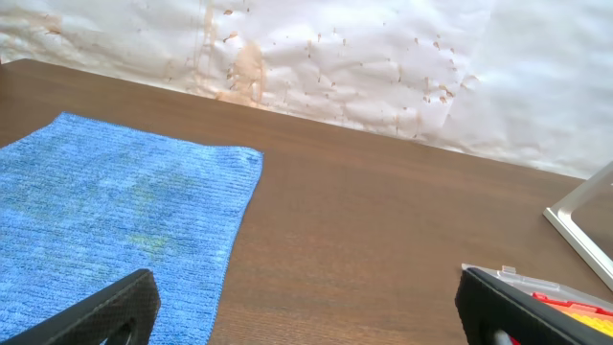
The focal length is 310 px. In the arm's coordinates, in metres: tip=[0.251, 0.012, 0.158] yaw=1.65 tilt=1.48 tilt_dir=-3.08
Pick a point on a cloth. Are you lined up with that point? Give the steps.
Cloth: pixel (96, 211)
Spot straight below the gripper: below the picture
Error right in the picture: about -0.187 m
Error up in the picture: about 0.166 m
Picture right, in the arm's axes = (cos(yaw), sin(yaw)) = (cos(1.65), sin(1.65)) = (-0.079, 0.997)
Picture up, in the arm's axes = (-sin(yaw), cos(yaw)) = (-0.997, -0.079)
Move = error right * picture right + error up * picture up = -0.187 * (-0.079, 0.997) + 0.166 * (-0.997, -0.079) = (-0.151, -0.200) m
New position = tip + move = (0.251, 0.012) + (-0.151, -0.200) = (0.100, -0.188) m
Length of the move = sqrt((-0.151)^2 + (-0.200)^2) = 0.251 m
Lined up (within 0.02 m)? 0.251 >= 0.02, so no
